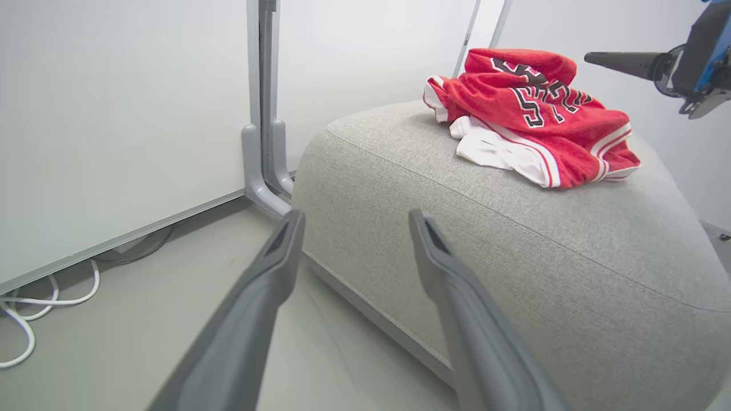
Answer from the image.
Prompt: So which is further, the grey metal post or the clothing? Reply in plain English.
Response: Between the grey metal post and the clothing, the more distant from the lens is the grey metal post.

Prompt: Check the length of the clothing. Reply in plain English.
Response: Along its longest axis, the clothing measures 275 mm.

